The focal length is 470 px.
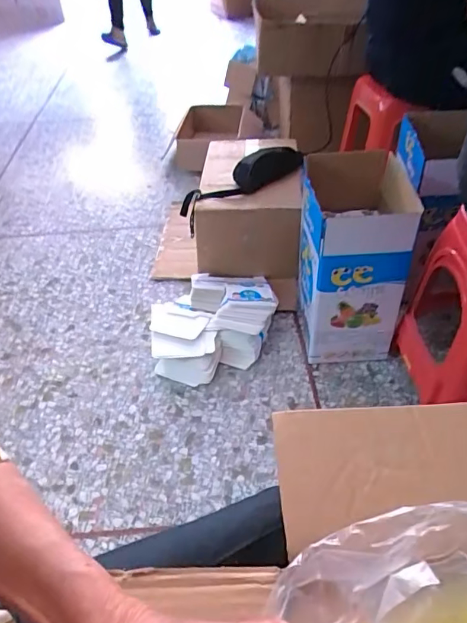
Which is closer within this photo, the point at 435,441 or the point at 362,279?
the point at 435,441

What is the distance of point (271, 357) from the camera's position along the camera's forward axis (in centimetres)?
139.1

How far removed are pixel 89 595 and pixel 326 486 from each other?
0.628ft

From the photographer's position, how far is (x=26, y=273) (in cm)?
170.2

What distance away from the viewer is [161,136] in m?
2.289

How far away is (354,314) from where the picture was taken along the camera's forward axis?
120.7 cm

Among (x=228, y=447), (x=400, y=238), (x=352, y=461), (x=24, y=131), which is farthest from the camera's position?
(x=24, y=131)

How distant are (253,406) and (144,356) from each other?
365mm

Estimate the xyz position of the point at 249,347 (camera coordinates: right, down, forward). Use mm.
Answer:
(45, 102, 1320)

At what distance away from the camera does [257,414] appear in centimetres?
123.7

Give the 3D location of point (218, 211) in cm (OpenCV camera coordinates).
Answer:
(-4.6, -30.6, 144.9)

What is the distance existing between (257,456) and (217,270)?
69.4 centimetres

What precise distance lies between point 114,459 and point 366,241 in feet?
2.601

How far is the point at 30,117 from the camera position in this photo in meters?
2.480

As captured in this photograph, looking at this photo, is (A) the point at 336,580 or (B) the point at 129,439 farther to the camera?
(B) the point at 129,439

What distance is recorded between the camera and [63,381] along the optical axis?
134.6 cm

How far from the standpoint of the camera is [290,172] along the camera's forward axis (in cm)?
156.3

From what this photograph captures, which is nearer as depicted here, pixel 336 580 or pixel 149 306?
pixel 336 580

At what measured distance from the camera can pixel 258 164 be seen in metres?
1.572

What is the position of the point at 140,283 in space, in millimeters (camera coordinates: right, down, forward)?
(-324, -96, 1644)

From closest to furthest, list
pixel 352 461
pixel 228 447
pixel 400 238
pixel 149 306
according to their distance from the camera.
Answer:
pixel 352 461
pixel 400 238
pixel 228 447
pixel 149 306

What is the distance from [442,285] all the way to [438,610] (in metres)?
1.071

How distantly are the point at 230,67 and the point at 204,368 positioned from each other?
5.294 ft
